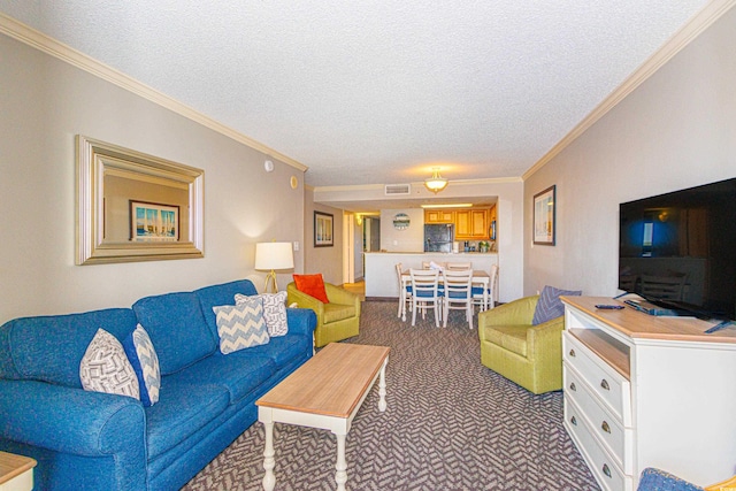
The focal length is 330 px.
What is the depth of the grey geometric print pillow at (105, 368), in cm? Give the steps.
Edge pixels: (104, 329), (104, 393)
Physical size ≈ 30.0 cm
Size in the image = 393 − 329 = 64 px
Distance = focal length × physical size ÷ size in the image = 330 × 30.0 ÷ 64 = 154.7 cm
